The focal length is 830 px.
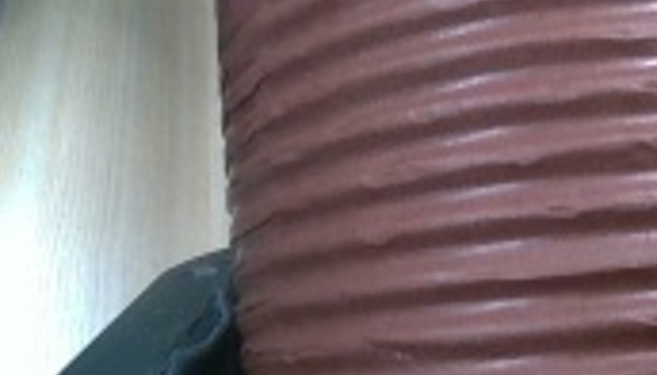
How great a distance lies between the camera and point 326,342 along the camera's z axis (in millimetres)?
67

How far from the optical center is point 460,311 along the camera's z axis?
0.06 metres

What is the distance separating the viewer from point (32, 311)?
0.25 metres

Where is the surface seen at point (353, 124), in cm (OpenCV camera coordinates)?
(0.2, -0.5, 6.5)

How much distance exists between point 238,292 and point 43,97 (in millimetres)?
252

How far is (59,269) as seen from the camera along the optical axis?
0.26 m

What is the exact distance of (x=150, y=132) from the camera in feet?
0.96

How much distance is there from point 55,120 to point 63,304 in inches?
3.06

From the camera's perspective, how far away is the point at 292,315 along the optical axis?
0.232 feet

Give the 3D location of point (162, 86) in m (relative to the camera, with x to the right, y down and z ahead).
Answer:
(-0.055, -0.034, 0.305)

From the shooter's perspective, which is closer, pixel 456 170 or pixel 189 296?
pixel 456 170

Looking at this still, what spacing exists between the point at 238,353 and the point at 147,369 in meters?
0.01

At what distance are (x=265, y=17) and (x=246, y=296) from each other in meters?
0.03

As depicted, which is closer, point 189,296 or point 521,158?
point 521,158

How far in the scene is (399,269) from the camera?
2.44 inches

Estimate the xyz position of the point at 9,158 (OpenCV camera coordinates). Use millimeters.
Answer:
(-102, -8, 298)

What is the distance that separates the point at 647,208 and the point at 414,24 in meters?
0.02

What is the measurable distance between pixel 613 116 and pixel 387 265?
2.0cm

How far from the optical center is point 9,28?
0.34 metres

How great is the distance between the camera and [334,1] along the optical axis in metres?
0.07
